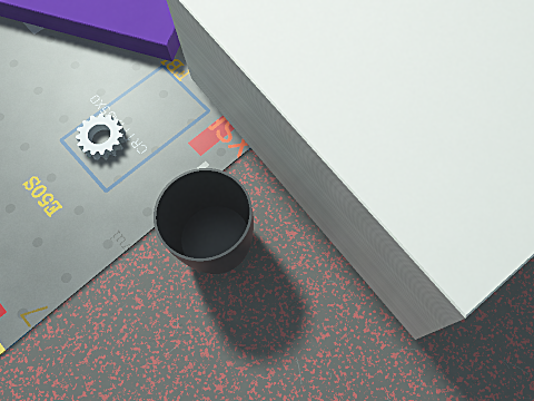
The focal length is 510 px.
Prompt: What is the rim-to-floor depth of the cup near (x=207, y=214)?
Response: 0.04m

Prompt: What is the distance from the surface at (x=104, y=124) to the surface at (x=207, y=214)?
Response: 0.09m

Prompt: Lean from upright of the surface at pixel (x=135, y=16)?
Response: 90 degrees

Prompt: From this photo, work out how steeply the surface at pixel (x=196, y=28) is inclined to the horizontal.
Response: 89 degrees

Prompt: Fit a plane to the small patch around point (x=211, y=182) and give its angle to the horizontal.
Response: 87 degrees

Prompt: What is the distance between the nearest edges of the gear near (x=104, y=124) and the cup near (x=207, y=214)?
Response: 0.06m

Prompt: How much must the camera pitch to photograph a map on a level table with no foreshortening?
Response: 21 degrees

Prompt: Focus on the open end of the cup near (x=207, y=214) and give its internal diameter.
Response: 0.05m

